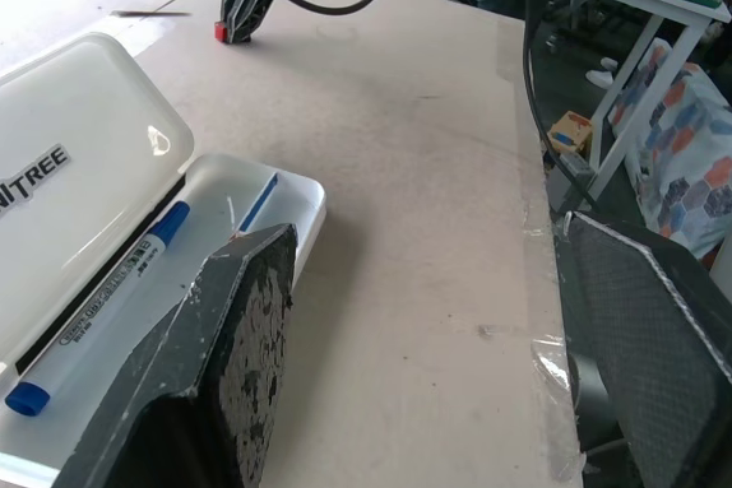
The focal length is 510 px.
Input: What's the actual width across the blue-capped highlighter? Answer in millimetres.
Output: 13
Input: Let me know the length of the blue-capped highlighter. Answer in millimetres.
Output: 126
